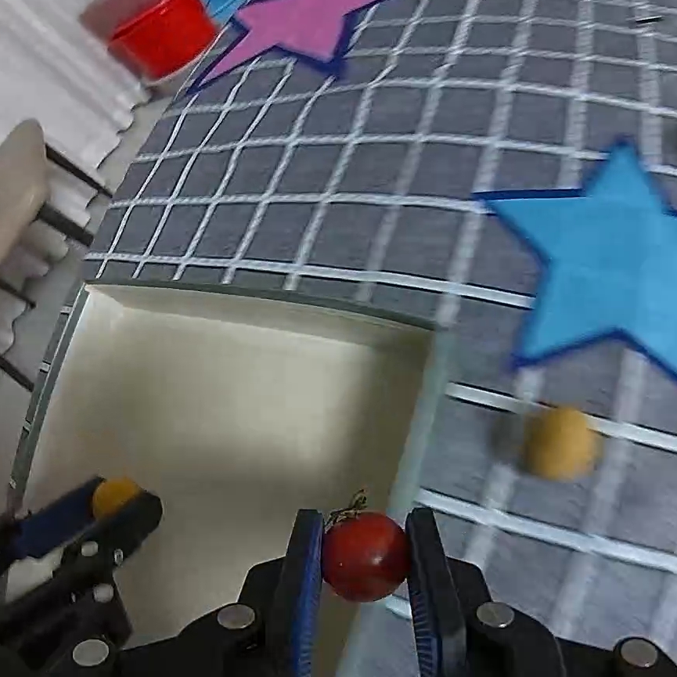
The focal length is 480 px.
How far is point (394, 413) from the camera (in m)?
0.188
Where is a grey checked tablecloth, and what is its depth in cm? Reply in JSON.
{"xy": [451, 103], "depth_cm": 22.0}
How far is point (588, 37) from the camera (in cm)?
20.3
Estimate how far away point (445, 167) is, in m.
0.211
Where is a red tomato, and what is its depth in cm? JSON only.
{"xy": [365, 556], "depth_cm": 10.7}
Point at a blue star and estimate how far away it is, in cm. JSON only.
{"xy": [617, 268], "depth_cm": 17.2}
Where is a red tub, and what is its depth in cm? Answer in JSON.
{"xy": [155, 29], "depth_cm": 101.5}
